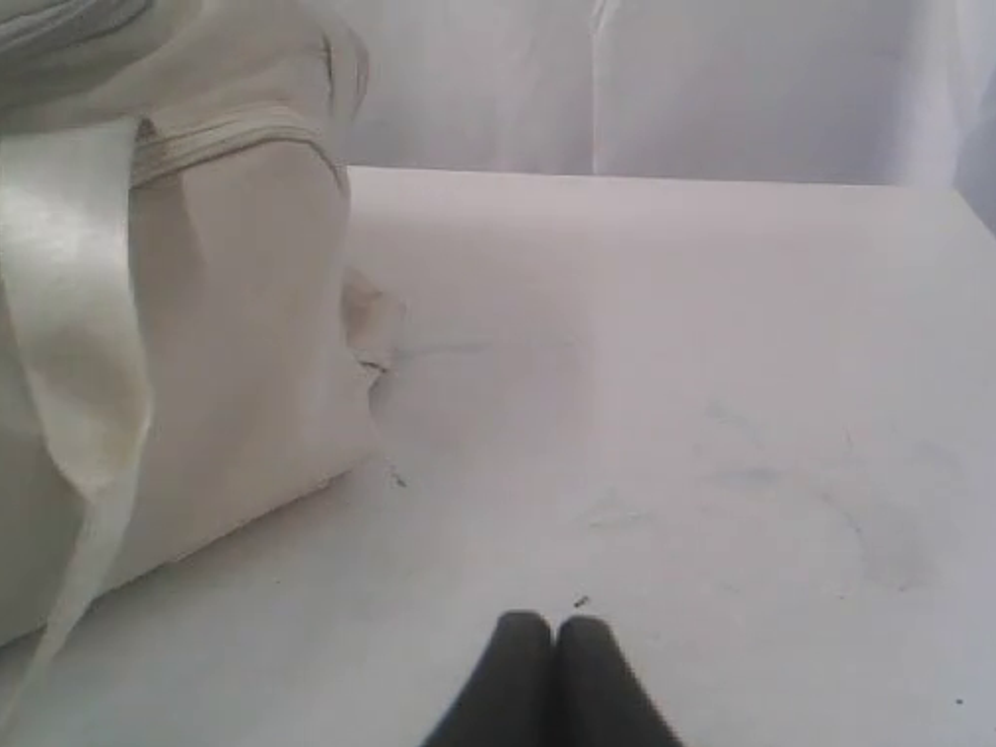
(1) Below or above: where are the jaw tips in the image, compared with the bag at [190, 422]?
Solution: below
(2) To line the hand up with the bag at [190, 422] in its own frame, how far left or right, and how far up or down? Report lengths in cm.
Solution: left by 11.5 cm, then down by 3.6 cm
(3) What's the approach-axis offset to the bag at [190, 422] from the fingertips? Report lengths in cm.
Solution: 19.8 cm
